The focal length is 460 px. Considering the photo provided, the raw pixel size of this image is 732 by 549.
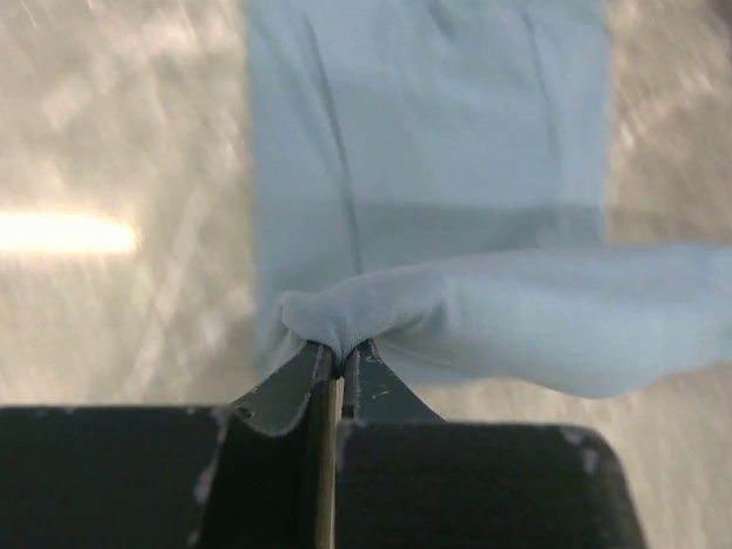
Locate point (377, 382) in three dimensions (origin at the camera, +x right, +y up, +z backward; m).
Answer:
(0.002, -0.022, -0.093)

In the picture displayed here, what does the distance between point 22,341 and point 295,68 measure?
7.98 inches

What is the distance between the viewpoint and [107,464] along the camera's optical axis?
3.1 cm

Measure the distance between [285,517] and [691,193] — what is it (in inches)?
20.16

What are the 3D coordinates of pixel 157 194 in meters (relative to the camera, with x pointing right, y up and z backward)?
(-0.109, 0.041, -0.238)

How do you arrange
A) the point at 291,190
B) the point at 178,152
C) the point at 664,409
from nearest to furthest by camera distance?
the point at 178,152 → the point at 291,190 → the point at 664,409

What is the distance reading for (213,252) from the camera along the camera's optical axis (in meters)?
0.249

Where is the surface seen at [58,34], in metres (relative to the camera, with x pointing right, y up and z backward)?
(-0.150, 0.117, -0.221)

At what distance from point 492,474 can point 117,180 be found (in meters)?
0.248

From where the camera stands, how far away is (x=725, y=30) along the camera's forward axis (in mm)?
473

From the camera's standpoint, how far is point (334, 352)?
0.114 metres

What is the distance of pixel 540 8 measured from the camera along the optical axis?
36.1 cm

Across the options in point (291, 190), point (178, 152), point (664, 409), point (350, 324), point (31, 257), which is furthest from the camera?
point (664, 409)

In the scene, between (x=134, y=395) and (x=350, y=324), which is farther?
(x=134, y=395)

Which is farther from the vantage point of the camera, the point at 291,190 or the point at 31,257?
the point at 291,190

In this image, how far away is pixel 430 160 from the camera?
312 millimetres

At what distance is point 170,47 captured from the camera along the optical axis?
24.3 cm

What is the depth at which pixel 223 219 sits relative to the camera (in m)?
0.252

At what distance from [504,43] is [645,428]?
1.128 ft

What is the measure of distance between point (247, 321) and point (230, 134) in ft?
0.341

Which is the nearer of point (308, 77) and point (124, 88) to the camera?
point (124, 88)

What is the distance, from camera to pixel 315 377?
9.5 centimetres

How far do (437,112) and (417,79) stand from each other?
2.5 cm
